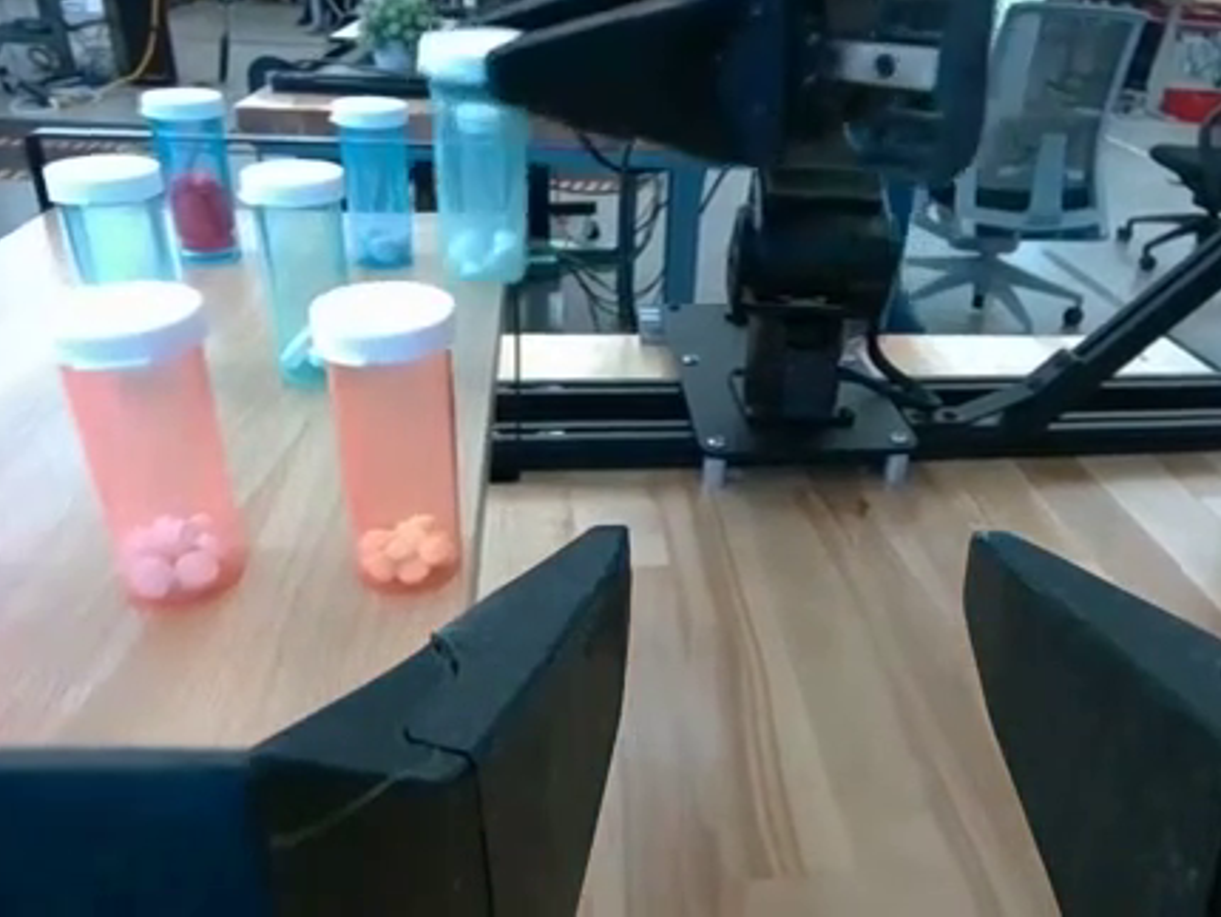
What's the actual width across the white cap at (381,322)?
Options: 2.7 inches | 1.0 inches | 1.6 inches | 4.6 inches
1.0 inches
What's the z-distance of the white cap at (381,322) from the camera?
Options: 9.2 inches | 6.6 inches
6.6 inches
